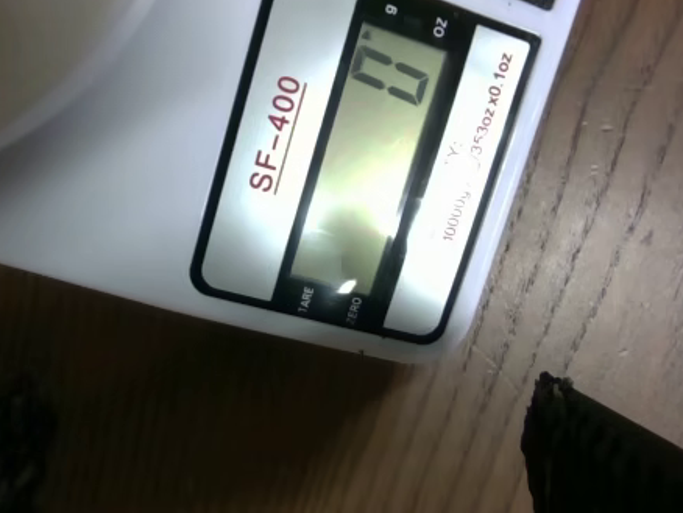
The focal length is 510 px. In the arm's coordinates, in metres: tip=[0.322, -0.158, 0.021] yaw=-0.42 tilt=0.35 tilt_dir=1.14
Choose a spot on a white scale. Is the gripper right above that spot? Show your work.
White scale: at (265, 187)
Where the gripper would land: (291, 355)
Offset right in the picture ≈ -0.005 m
Offset up in the picture ≈ 0.041 m
Picture right, in the arm's axes = (cos(yaw), sin(yaw)) = (cos(-0.42), sin(-0.42)) = (0.913, -0.408)
Picture up, in the arm's axes = (-sin(yaw), cos(yaw)) = (0.408, 0.913)
Move = offset right × picture right + offset up × picture up = -0.005 × (0.913, -0.408) + 0.041 × (0.408, 0.913) = (0.012, 0.039) m
Goal = tip + move = (0.322, -0.158) + (0.012, 0.039) = (0.334, -0.119) m
Length of the move = √(0.012² + 0.039²) = 0.041 m
Lined up (within 0.02 m)? 0.041 ≥ 0.02, so no
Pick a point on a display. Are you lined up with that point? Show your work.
Display: at (356, 206)
Where the gripper would land: (291, 355)
Offset right in the picture ≈ 0.012 m
Offset up in the picture ≈ 0.038 m
Picture right, in the arm's axes = (cos(yaw), sin(yaw)) = (cos(-0.42), sin(-0.42)) = (0.913, -0.408)
Picture up, in the arm's axes = (-sin(yaw), cos(yaw)) = (0.408, 0.913)
Move = offset right × picture right + offset up × picture up = 0.012 × (0.913, -0.408) + 0.038 × (0.408, 0.913) = (0.026, 0.030) m
Goal = tip + move = (0.322, -0.158) + (0.026, 0.030) = (0.348, -0.128) m
Length of the move = √(0.026² + 0.030²) = 0.040 m
Lined up (within 0.02 m)? 0.040 ≥ 0.02, so no
